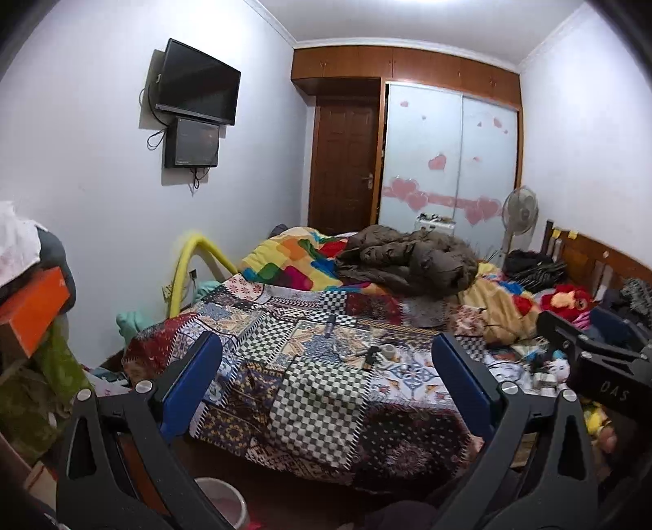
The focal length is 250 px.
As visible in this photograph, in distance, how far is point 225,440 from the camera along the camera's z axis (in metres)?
0.445

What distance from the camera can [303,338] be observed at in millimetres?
684

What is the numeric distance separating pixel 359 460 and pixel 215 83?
6.207ft

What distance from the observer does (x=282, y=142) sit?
2430 millimetres

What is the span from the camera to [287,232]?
1304mm

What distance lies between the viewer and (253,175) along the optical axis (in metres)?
2.049

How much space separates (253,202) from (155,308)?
50.55 inches

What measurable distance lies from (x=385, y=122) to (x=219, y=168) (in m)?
1.652

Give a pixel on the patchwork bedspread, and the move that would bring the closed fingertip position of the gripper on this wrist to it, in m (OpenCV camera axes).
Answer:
[318,407], offset (-0.017, 0.287, 0.359)

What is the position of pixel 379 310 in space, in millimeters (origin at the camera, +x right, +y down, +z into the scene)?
(192, 172, 871)

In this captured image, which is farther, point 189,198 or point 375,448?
point 189,198

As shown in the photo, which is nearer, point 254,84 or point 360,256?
point 360,256

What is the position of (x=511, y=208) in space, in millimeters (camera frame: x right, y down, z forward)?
(1551, -451, 1639)

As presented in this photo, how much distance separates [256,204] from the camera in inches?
86.52

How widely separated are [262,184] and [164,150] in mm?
1202

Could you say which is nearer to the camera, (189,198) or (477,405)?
(477,405)

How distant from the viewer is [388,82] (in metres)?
2.019

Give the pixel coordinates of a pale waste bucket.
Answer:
(222,504)

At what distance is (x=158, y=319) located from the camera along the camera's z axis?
1.221m
